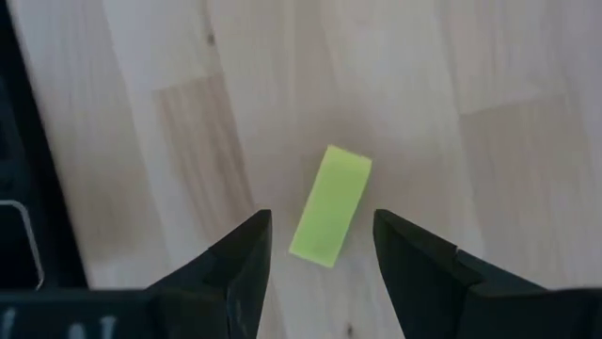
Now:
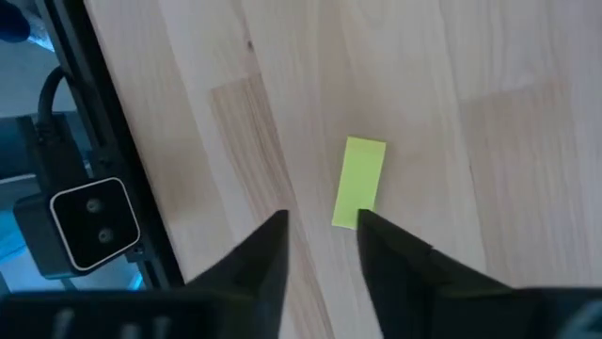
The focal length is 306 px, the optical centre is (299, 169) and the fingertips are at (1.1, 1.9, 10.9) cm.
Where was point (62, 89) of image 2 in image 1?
out of view
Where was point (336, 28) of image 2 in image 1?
[315, 25]
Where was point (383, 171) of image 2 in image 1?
[364, 195]
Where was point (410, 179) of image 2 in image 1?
[399, 205]
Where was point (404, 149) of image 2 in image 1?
[393, 168]
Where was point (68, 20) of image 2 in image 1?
out of view
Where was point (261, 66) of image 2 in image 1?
[223, 66]
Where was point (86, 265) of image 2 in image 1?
out of view
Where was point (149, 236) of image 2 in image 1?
[57, 282]
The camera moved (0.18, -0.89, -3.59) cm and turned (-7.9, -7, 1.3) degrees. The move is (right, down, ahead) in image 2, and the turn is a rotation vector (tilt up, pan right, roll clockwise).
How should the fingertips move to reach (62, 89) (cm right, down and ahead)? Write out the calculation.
Match in image 1: out of view, so can't triangulate
Depth ~ 18.9 cm
Right of the camera ~ -14.9 cm
Down from the camera ~ -5.0 cm
From the fingertips = (right, down, depth) - fingertips = (-14.9, -5.0, 18.9) - (1.1, 1.9, 10.9) = (-16.0, -6.9, 8.0) cm
Between the fingers? no
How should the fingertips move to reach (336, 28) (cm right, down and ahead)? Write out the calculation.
Match in image 1: (315, 25)
Lens distortion: small
With the camera's turn undone = (315, 25) rotated by (7.9, 7, -1.3) degrees = (352, -34)
Disparity in y = -34 - 28 = -62 px
Pixels from centre = -34 - 169 = -203 px
Depth = (focal length * move down - pixels from centre * move ahead) / disparity = (306 * (-0.89) - (-203) * (-3.59)) / (-62) = (-272.34 - 728.77) / (-62) = -1001.11 / (-62) = 16.1 cm
Right of the camera = (x - centre x) * depth / focal length = (336 - 299) * 16.1 / 306 = 1.9 cm
Down from the camera = (y - centre y) * depth / focal length = (28 - 169) * 16.1 / 306 = -7.4 cm
From the fingertips = (right, down, depth) - fingertips = (1.9, -7.4, 16.1) - (1.1, 1.9, 10.9) = (0.8, -9.3, 5.2) cm
Between the fingers? no
